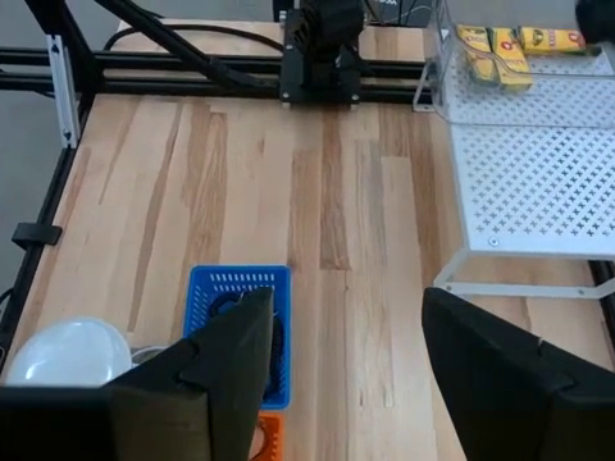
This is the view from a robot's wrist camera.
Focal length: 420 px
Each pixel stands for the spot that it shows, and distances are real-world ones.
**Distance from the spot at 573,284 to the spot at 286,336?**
roughly 38.3 cm

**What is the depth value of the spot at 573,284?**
roughly 53.7 cm

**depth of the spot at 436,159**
roughly 62.4 cm

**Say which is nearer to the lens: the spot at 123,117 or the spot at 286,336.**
the spot at 286,336

